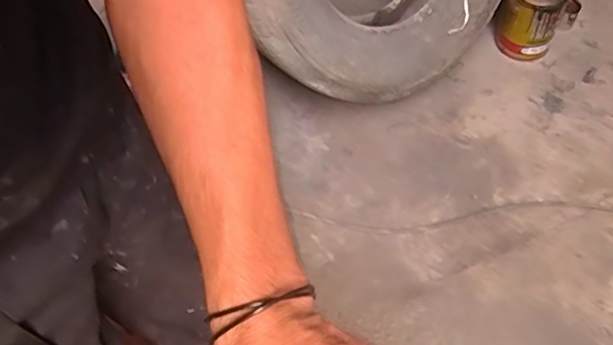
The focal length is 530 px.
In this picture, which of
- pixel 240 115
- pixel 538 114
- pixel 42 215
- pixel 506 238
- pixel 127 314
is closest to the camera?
pixel 240 115

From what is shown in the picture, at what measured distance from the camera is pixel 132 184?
1.944 feet

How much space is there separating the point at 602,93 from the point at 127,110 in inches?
52.00

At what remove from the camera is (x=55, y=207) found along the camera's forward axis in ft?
1.662

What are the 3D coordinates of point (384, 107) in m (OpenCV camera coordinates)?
(0.227, -0.185, 1.509)

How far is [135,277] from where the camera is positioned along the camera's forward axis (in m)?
0.755

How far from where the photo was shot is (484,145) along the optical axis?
4.526 ft

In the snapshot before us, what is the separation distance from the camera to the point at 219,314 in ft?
0.947

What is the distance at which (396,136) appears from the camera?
1450 mm

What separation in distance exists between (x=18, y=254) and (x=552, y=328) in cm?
103.6

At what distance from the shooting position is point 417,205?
132.9 centimetres

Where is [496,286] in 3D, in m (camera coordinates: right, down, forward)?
(0.449, 0.270, 1.180)

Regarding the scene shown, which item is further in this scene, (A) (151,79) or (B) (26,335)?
(B) (26,335)

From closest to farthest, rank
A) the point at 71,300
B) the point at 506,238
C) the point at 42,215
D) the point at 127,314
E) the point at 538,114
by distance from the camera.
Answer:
the point at 42,215, the point at 71,300, the point at 127,314, the point at 506,238, the point at 538,114

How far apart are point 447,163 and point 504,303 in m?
0.412

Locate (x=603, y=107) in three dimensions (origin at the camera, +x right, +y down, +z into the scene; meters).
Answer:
(0.827, -0.186, 1.368)

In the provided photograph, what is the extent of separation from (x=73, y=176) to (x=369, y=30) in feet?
3.058

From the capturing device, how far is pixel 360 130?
1.475 m

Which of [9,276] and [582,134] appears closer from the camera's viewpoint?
[9,276]

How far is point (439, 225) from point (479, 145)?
269 mm

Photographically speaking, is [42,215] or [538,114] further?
[538,114]

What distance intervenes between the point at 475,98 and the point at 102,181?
114.6 cm

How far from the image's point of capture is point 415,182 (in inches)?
53.58
